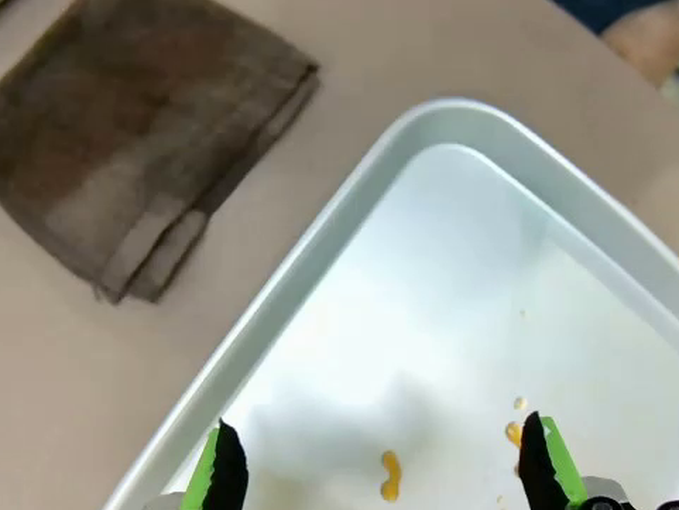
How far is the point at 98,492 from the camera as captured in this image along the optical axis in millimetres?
222

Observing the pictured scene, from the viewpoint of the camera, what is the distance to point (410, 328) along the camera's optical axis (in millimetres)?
252

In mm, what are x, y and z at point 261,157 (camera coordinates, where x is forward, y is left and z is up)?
(266, 41, 51)

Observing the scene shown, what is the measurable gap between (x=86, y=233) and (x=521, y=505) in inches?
10.30

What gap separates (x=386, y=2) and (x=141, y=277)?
8.53 inches

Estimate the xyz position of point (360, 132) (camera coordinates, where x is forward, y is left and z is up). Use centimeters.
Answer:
(27.5, -1.1, 6.6)

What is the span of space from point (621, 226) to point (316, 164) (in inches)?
6.71

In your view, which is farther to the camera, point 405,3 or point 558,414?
point 405,3

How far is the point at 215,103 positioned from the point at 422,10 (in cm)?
14.4

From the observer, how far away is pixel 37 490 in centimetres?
21.8

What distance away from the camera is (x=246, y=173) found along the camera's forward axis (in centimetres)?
26.3

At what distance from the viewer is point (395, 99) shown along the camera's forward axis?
0.922 feet

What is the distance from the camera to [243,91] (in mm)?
258

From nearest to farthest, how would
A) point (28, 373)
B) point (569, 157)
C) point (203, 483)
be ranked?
point (203, 483), point (28, 373), point (569, 157)

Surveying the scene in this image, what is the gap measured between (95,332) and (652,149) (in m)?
0.352

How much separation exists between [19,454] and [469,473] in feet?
0.773

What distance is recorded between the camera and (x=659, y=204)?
0.285 metres

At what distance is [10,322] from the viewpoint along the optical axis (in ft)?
0.772

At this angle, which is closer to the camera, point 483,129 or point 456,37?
point 483,129

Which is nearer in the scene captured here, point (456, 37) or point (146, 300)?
point (146, 300)

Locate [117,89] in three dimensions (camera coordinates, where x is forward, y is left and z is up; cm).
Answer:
(25.8, 12.2, 9.1)

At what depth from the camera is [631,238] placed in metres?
0.257

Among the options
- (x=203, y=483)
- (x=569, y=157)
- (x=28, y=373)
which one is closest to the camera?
(x=203, y=483)
